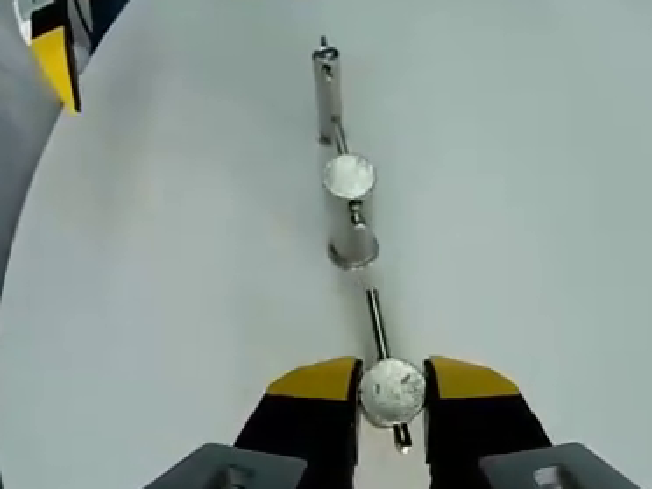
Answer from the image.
> Quick one: the short grey upright metal pin @ [389, 388] nearer the lens than the thin steel cotter pin @ [377, 319]? Reply YES or NO.
YES.
> Of the surface at [134, 174] and the surface at [113, 333], which sits deeper in the scene? Answer in a sentence.
The surface at [134, 174] lies farther out.
> At what distance from the camera does the surface at [258, 202] appear? Tell me briefly.
Somewhere near 20.8 cm.
> Which is nearest the camera out of the surface at [244, 200] and the surface at [263, 81]? Answer in a sentence.
The surface at [244, 200] is the nearer one.
> What distance separates the surface at [325, 256] from the camera? Answer in a sentence.
The depth is 19.1 cm.
> the depth at the surface at [579, 353]? Tell me briefly.
Looks like 15.3 cm.
> How far is the surface at [263, 81] located from the short grey upright metal pin @ [389, 388]? Tell me briefly.
Looks like 23.1 cm.
